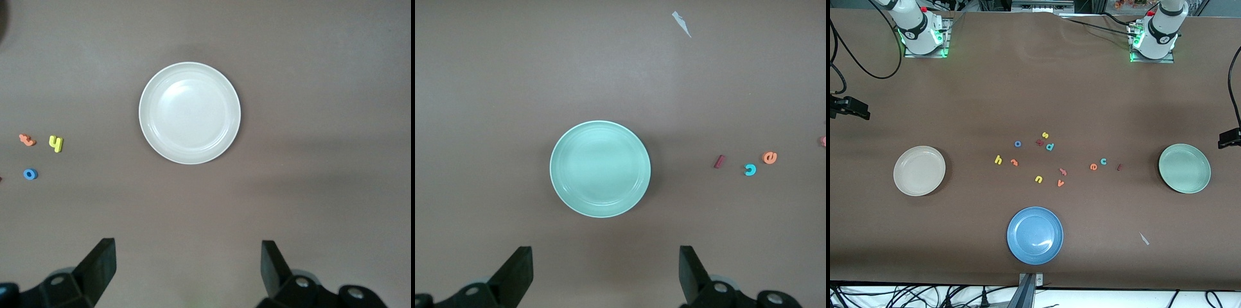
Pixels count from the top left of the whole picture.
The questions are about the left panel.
[request] How far left/right must the TCP travel to sit in line with the beige plate near (x=189, y=111)?
[reply] The side offset from the fingertips to the beige plate near (x=189, y=111) works out to 2.1 cm left.
[request] How far ahead along the tool axis is the beige plate near (x=189, y=111) from the TCP?
[reply] The beige plate near (x=189, y=111) lies ahead of the gripper tips, along the gripper axis, by 35.1 cm.
